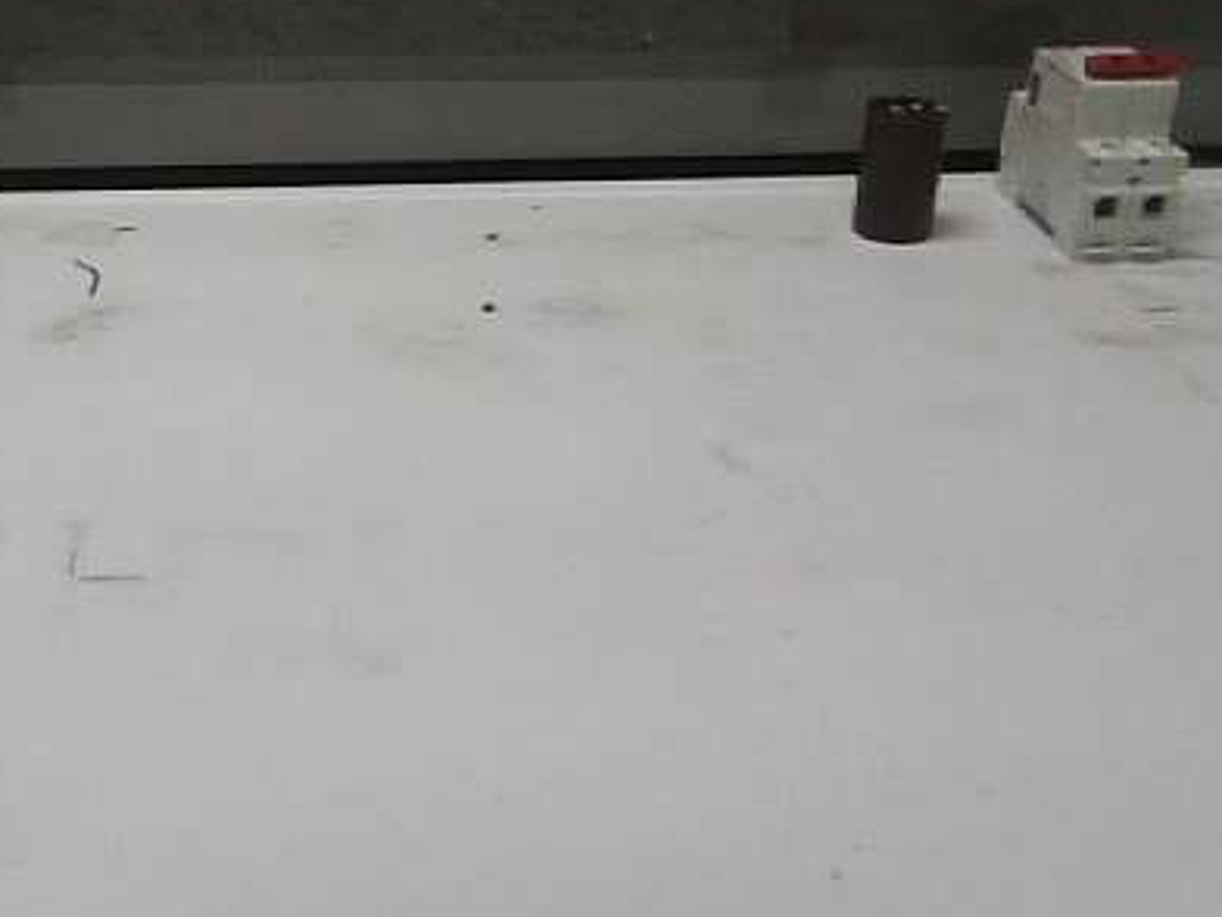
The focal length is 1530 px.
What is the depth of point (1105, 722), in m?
0.35
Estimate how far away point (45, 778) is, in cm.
33.6
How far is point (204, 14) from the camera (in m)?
0.62
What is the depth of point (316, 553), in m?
0.41
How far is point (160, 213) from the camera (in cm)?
63.7
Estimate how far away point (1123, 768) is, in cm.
33.4
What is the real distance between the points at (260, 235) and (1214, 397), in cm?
34.5
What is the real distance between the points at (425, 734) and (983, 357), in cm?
26.2
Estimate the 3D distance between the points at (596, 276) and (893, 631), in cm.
22.0
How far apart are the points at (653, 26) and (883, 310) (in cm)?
15.4
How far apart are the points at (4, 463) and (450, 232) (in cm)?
22.7
